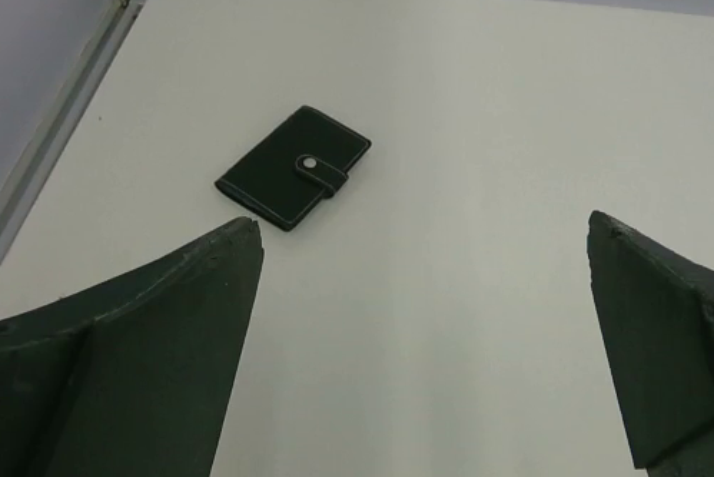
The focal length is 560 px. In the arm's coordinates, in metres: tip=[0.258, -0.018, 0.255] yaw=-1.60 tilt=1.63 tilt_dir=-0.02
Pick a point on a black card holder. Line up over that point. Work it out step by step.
Black card holder: at (298, 169)
Going straight down, the gripper lands at: (380, 472)
Offset right in the picture ≈ -0.078 m
Offset up in the picture ≈ 0.206 m
Picture right, in the arm's axes = (cos(yaw), sin(yaw)) = (cos(-1.60), sin(-1.60)) = (-0.029, -1.000)
Picture up, in the arm's axes = (-sin(yaw), cos(yaw)) = (1.000, -0.029)
Move = offset right × picture right + offset up × picture up = -0.078 × (-0.029, -1.000) + 0.206 × (1.000, -0.029) = (0.208, 0.072) m
New position = tip + move = (0.258, -0.018) + (0.208, 0.072) = (0.466, 0.054) m
Distance to move = √(0.208² + 0.072²) = 0.220 m
Lined up already (within 0.02 m)? 0.220 ≥ 0.02, so no
